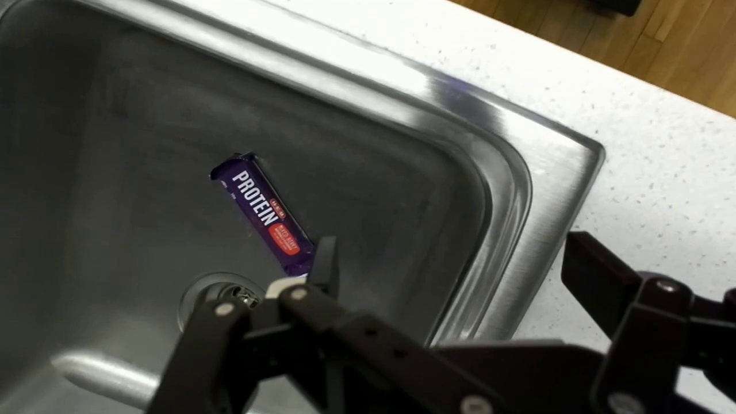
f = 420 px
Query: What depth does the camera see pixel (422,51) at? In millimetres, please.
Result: Somewhere near 262 millimetres.
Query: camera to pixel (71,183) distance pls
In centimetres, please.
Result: I'd estimate 41.6 centimetres.
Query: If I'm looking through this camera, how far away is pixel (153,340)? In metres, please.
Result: Pixel (153,340) sits about 0.492 metres away.
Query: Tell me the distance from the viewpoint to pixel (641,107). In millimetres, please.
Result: That's 260 millimetres.
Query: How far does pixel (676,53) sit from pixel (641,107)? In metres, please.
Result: I'd say 1.011 metres.
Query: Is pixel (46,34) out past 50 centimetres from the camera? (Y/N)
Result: N.
